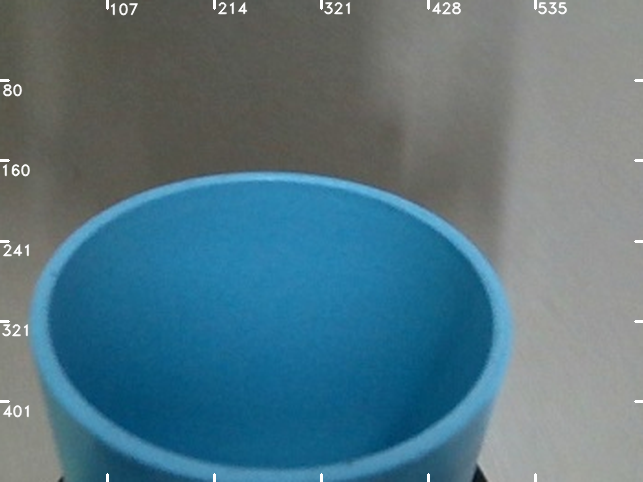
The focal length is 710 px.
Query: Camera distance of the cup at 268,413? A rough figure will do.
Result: 166 mm.
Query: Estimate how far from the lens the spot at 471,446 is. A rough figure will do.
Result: 108 mm.
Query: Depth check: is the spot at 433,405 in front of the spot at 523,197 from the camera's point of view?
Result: Yes.
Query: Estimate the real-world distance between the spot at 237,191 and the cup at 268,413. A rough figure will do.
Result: 58 mm.
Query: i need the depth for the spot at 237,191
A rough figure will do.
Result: 135 mm.
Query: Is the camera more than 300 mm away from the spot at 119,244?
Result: No.
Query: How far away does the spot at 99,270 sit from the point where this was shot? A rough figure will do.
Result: 125 mm.
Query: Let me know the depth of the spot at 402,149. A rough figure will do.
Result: 180 mm.
